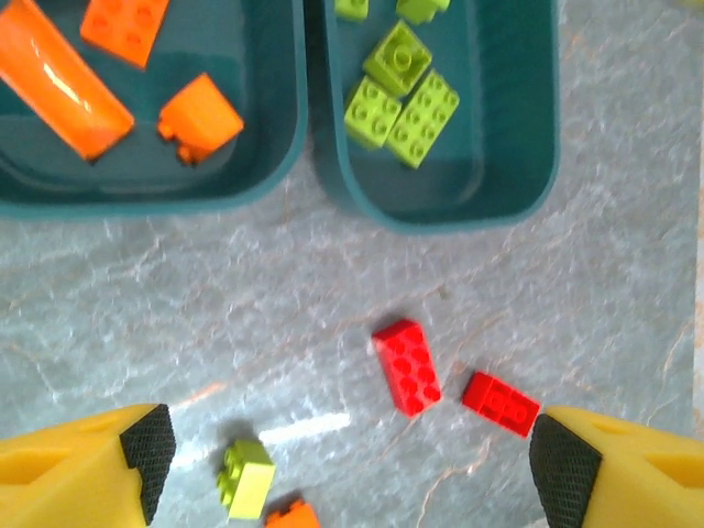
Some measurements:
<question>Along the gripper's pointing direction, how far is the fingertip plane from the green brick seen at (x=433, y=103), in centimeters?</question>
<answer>26</answer>
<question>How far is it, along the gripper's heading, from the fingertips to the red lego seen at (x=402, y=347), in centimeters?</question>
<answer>18</answer>
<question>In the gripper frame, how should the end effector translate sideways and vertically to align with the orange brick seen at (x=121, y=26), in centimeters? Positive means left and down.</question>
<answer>[12, -9]</answer>
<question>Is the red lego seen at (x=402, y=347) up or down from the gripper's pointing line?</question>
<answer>down</answer>
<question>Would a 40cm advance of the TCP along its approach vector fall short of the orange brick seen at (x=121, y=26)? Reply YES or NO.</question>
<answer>NO.</answer>
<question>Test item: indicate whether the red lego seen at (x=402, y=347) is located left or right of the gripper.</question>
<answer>right</answer>
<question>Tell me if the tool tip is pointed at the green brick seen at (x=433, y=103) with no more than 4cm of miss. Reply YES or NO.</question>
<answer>NO.</answer>
